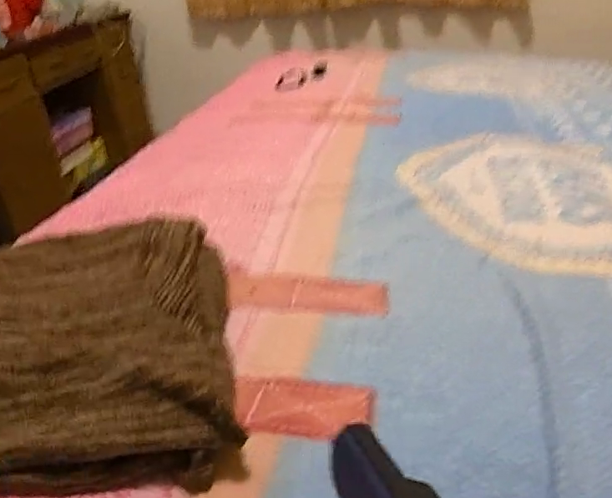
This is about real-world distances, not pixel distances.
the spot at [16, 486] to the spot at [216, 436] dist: 11.2 cm
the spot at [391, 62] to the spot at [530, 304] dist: 98.1 cm
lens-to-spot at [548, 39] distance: 193.4 cm
